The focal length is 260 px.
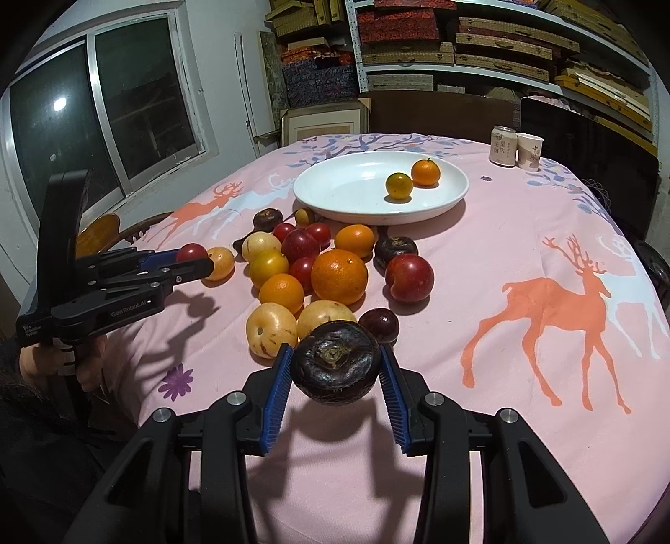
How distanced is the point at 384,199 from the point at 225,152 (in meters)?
1.44

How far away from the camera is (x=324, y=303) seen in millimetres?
179

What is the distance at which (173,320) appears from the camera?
0.729 feet

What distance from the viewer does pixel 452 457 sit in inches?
2.02

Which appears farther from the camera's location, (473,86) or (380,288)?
(473,86)

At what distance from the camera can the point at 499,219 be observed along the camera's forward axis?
0.950 feet

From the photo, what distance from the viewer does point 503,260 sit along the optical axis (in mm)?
232

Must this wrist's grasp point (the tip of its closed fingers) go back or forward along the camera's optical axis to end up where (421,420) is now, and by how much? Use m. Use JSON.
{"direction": "back", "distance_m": 0.059}

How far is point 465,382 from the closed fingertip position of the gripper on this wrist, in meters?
0.09

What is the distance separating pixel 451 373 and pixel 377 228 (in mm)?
196

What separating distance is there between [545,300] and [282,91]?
200.5 centimetres

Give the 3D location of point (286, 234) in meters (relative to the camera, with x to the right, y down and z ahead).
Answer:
(-0.056, -0.057, 0.283)

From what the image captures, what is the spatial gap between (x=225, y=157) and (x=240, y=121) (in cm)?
26.9

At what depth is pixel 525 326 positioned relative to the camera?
169 millimetres

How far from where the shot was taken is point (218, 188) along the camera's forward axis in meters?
0.48

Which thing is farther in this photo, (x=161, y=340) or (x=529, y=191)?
(x=529, y=191)

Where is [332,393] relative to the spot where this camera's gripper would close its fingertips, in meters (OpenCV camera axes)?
(-0.003, 0.009, -0.027)

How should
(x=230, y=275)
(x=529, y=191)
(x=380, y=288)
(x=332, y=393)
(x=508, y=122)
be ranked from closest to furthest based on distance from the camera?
(x=332, y=393), (x=380, y=288), (x=230, y=275), (x=529, y=191), (x=508, y=122)

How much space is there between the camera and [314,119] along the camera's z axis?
1.41 m

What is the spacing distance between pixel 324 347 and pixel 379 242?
0.528 ft

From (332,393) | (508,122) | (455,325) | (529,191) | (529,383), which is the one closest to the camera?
(332,393)

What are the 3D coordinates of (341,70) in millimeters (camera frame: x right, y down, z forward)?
(29, -1378, 1231)

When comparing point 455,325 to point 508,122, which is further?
point 508,122

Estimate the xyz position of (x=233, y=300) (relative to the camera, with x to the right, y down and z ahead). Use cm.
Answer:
(-10.3, 1.5, 24.3)

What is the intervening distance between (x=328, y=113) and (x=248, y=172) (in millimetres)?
1157

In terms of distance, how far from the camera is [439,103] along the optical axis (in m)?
1.07

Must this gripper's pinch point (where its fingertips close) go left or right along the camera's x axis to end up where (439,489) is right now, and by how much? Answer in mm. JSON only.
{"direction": "right", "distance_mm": 23}
